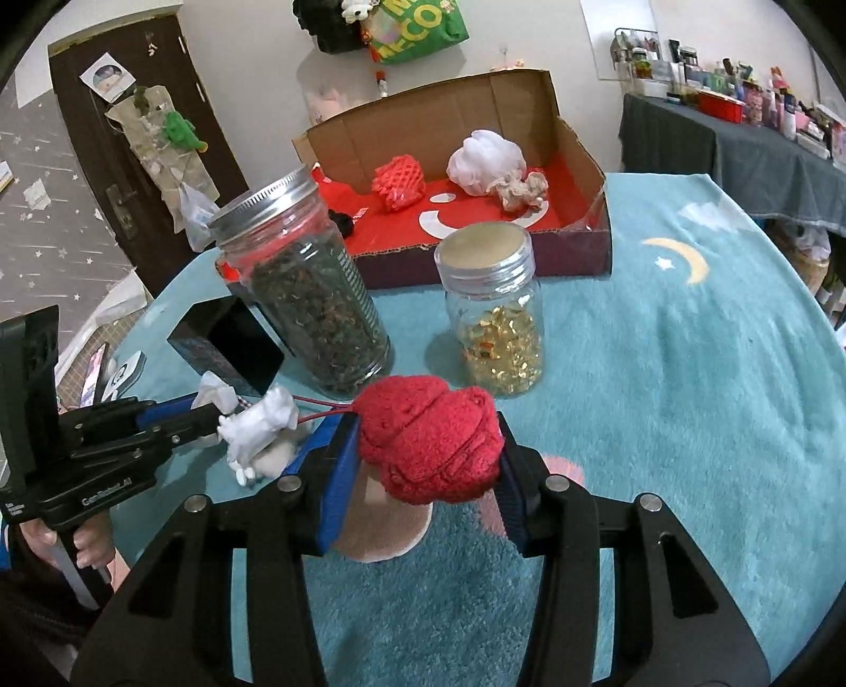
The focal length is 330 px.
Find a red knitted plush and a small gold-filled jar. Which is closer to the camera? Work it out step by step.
Red knitted plush: at (433, 439), depth ≈ 9.4 cm
Small gold-filled jar: at (486, 263), depth ≈ 11.5 cm
Compare the depths: 9.4 < 11.5
Answer: red knitted plush
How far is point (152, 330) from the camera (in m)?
0.410
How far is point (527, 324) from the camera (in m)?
0.136
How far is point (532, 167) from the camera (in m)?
0.374
